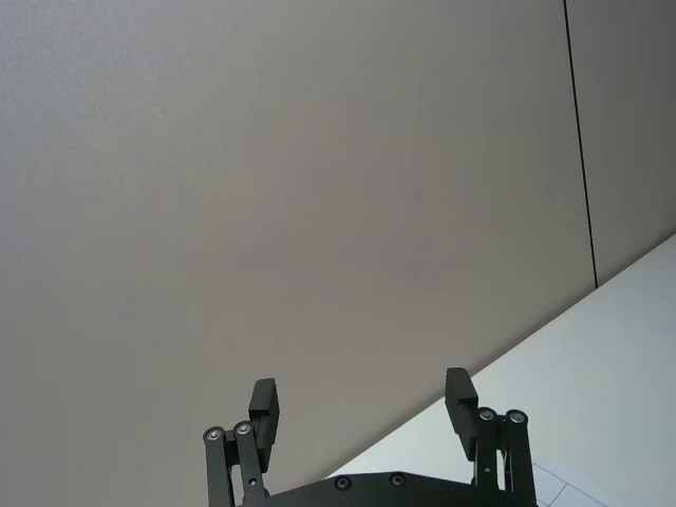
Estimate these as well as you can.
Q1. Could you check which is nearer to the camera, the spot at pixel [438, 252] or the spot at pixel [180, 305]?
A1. the spot at pixel [180, 305]

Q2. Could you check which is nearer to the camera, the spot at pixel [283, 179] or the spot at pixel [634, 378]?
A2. the spot at pixel [283, 179]

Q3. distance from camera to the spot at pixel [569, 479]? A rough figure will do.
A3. 305 millimeters

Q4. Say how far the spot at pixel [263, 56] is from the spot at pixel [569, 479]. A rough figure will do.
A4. 373 millimeters

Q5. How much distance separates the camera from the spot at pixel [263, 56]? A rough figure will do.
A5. 276 millimeters

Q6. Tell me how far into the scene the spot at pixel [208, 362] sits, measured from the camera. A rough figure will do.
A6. 306 millimeters

